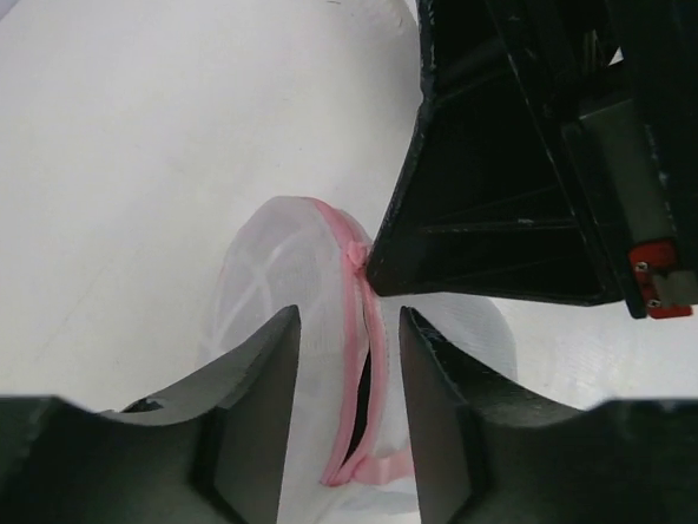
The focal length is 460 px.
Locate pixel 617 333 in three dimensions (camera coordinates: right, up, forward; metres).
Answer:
(0.197, -0.053, 0.336)

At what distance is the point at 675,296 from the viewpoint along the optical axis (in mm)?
94

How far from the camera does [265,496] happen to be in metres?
0.094

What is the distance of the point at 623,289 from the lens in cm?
10.1

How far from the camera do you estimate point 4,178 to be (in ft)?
1.298

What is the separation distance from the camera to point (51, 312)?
0.356m

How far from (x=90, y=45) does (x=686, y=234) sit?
0.511 m

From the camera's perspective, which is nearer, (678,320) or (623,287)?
(623,287)

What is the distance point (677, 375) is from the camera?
12.77 inches

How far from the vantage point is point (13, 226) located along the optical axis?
38.1cm

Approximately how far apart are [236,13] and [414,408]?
1.469ft

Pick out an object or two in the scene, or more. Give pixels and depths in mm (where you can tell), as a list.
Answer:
- zipper (368, 387): 165 mm
- laundry bag (282, 269)

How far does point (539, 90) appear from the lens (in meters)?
0.089

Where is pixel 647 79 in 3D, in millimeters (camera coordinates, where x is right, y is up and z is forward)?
(47, 29, 72)

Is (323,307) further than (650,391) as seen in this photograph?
No

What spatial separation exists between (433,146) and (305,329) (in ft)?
0.302

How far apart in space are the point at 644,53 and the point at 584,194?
0.033 metres

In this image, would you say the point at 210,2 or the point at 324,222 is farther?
the point at 210,2
